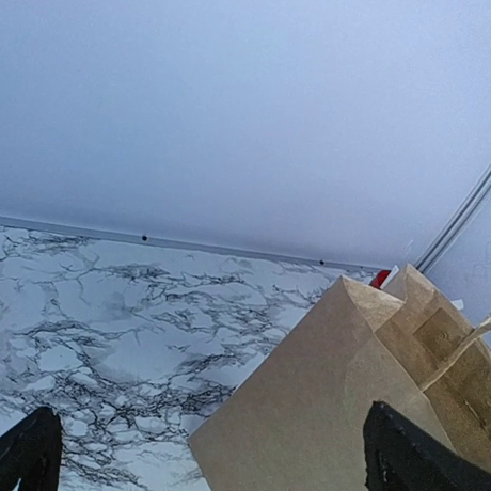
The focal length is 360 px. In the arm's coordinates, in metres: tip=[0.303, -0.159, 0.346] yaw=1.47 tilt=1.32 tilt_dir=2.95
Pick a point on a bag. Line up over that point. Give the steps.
Bag: pixel (368, 344)
Spot straight below the gripper: below the picture
Error right in the picture: about 0.115 m
Error up in the picture: about 0.075 m
Picture right, in the arm's axes = (cos(yaw), sin(yaw)) = (cos(1.47), sin(1.47)) = (0.101, 0.995)
Picture up, in the arm's axes = (-sin(yaw), cos(yaw)) = (-0.995, 0.101)
Move = error right * picture right + error up * picture up = 0.115 * (0.101, 0.995) + 0.075 * (-0.995, 0.101) = (-0.063, 0.122) m
Goal = tip + move = (0.303, -0.159) + (-0.063, 0.122) = (0.240, -0.037) m
Length of the move = sqrt((-0.063)^2 + 0.122^2) = 0.137 m
Lined up before the move (within 0.02 m)? 0.137 >= 0.02, so no
